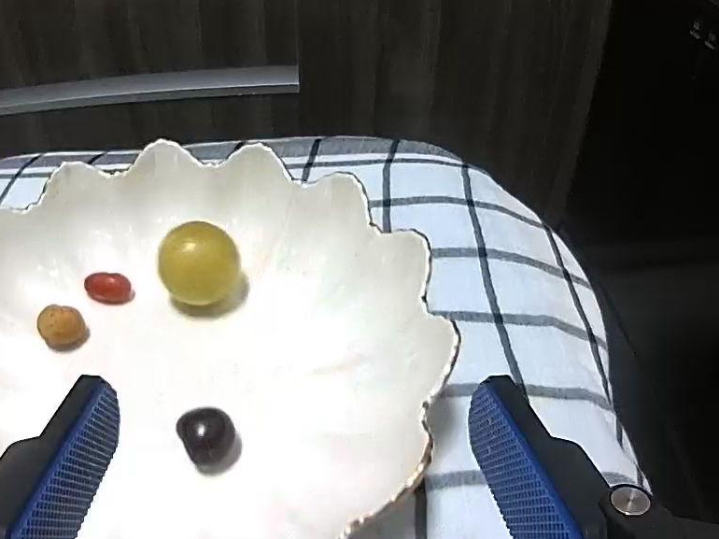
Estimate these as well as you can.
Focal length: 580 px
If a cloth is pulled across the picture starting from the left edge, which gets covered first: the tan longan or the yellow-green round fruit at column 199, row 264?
the tan longan
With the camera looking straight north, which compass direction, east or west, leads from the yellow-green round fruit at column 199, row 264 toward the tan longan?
west
